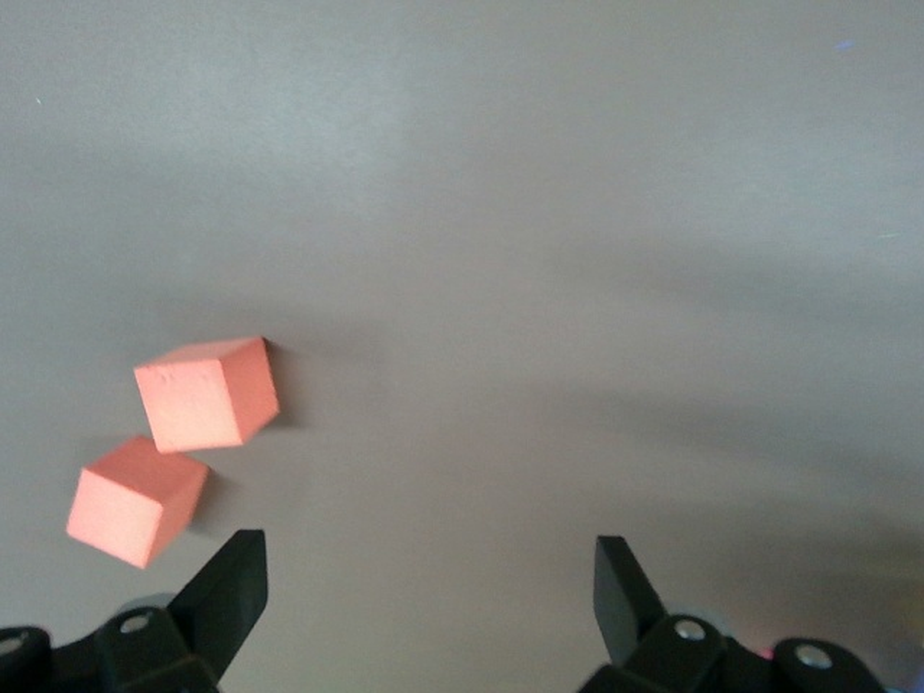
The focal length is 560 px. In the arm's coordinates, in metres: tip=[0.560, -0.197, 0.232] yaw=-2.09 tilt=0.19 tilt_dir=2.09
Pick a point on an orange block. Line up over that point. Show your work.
Orange block: pixel (136, 498)
Where the gripper would land: (483, 357)
Gap right in the picture ≈ -0.241 m
Gap up in the picture ≈ -0.090 m
Picture right, in the arm's axes = (cos(yaw), sin(yaw)) = (cos(-2.09), sin(-2.09)) = (-0.496, -0.868)
Picture up, in the arm's axes = (-sin(yaw), cos(yaw)) = (0.868, -0.496)
Move = gap right * picture right + gap up * picture up = -0.241 * (-0.496, -0.868) + (-0.090) * (0.868, -0.496) = (0.041, 0.254) m
New position = tip + move = (0.560, -0.197) + (0.041, 0.254) = (0.601, 0.057) m
Distance to move = sqrt(0.041^2 + 0.254^2) = 0.257 m
Already lined up (within 0.02 m)? 0.257 >= 0.02, so no
